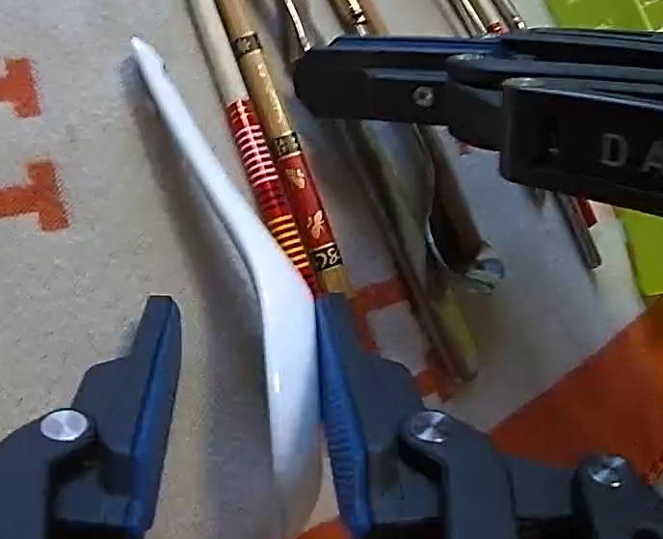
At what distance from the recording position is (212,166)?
0.132 metres

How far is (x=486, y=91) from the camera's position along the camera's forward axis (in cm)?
11.8

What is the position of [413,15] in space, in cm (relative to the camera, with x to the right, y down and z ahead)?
(3.2, -9.1, 20.2)

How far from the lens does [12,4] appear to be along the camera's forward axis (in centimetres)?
12.3

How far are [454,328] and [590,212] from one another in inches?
3.69

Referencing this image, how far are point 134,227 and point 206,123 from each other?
3.5cm

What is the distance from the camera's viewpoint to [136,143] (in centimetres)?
13.5

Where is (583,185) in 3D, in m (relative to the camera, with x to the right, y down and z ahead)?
(0.045, -0.013, 0.098)

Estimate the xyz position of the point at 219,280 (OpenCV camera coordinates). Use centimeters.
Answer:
(-2.7, 0.3, 14.0)

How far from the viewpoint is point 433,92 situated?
0.132 metres

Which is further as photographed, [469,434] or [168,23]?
[168,23]

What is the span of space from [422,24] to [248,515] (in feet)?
0.561

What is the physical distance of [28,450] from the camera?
7.2 centimetres

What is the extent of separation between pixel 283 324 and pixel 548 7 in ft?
0.758

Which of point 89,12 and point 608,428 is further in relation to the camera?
point 608,428

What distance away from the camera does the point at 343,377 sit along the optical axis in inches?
3.95

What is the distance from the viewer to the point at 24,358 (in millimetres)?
112

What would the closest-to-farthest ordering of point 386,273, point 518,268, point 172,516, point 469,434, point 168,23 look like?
point 469,434, point 172,516, point 168,23, point 386,273, point 518,268

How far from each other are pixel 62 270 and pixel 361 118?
8.3 cm

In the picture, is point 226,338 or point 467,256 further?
point 467,256

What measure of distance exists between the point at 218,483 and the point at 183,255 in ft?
0.179

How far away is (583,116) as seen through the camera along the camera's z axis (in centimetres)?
9.3

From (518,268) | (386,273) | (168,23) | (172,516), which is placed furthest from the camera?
(518,268)
